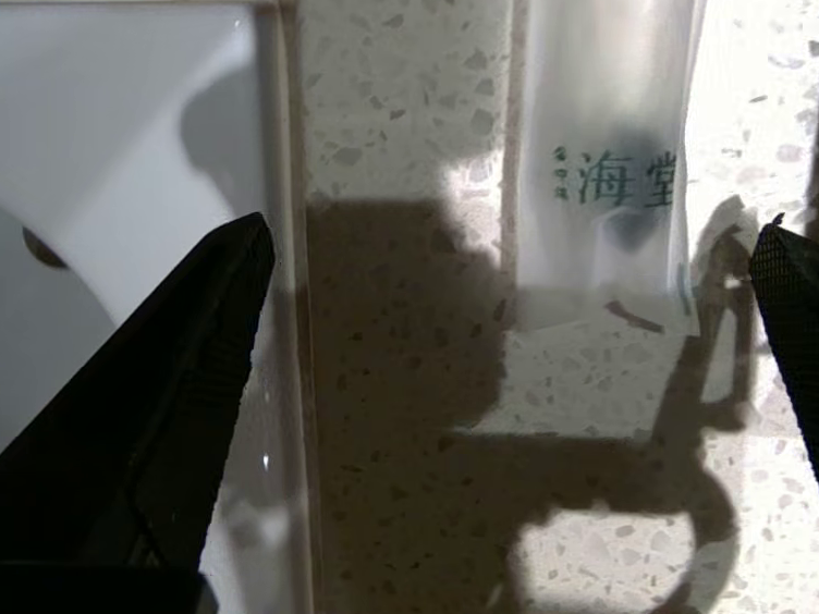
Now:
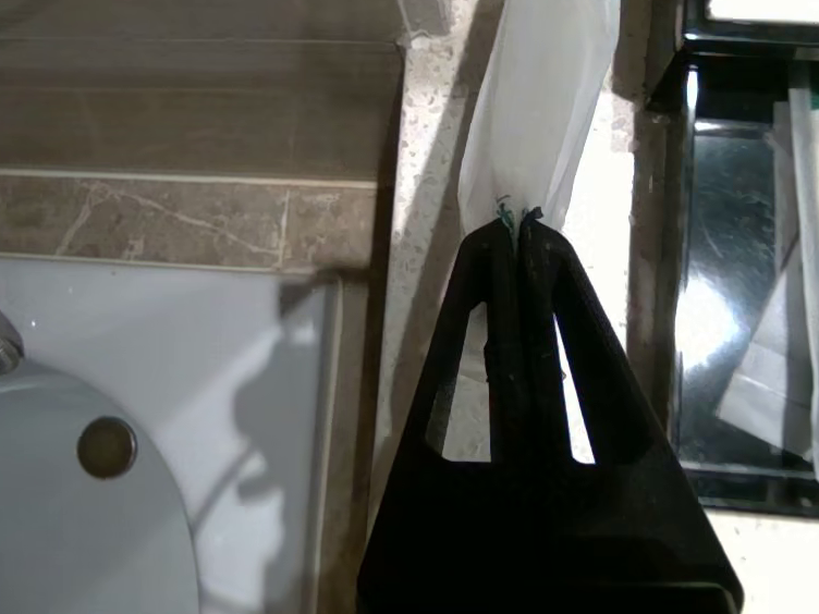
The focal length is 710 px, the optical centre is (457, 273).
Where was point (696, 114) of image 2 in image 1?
out of view
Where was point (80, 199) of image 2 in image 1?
out of view
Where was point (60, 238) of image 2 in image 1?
out of view
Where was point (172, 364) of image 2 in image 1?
[56, 146]
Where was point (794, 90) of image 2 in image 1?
out of view
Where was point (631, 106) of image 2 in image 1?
out of view
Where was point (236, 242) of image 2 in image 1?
out of view
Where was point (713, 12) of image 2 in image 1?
out of view
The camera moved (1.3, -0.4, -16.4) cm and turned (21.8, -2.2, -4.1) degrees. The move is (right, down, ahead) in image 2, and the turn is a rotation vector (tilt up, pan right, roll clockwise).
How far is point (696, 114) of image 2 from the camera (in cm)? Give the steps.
In image 1: out of view, so can't triangulate
Estimated depth ≈ 29.2 cm
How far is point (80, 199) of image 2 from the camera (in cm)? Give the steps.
In image 1: out of view, so can't triangulate
Estimated depth ≈ 73.5 cm
